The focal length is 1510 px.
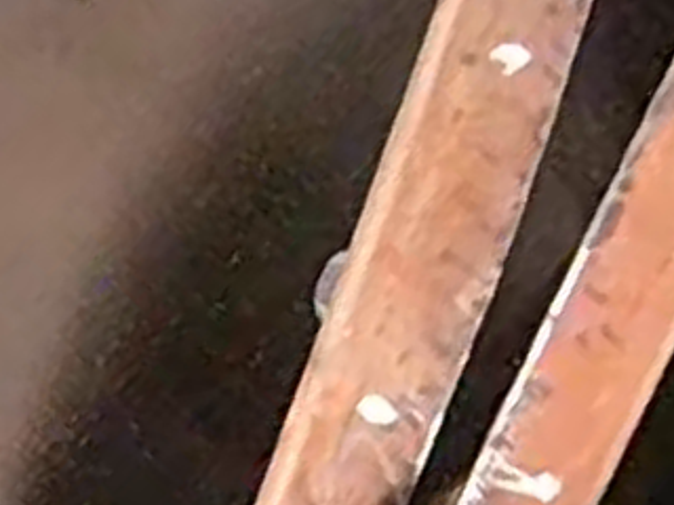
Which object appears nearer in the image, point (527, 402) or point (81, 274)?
point (527, 402)

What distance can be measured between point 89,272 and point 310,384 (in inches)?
14.78

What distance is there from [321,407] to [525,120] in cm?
10.3

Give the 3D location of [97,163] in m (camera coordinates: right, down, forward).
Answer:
(-0.132, -0.049, 0.829)

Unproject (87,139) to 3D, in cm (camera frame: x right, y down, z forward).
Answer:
(-13.9, -6.3, 83.6)

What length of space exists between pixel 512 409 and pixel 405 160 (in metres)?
0.08

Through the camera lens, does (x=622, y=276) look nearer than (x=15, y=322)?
Yes

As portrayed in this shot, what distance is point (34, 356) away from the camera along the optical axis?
0.78 m

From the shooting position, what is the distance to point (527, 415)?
0.43 metres

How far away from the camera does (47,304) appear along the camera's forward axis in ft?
2.61

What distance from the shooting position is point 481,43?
0.44 metres

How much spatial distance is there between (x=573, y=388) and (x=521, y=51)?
0.321 feet

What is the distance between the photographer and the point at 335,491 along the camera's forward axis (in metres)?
0.44

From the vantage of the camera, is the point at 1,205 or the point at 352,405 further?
the point at 1,205

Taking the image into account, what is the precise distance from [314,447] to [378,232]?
2.61 inches

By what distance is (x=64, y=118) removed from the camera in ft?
2.77

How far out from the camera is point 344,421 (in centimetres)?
44.4

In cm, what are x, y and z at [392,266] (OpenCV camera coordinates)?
(1.6, 0.4, 44.4)

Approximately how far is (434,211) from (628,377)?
7.3cm

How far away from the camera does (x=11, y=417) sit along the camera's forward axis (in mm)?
772

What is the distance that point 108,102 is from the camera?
33.28 inches
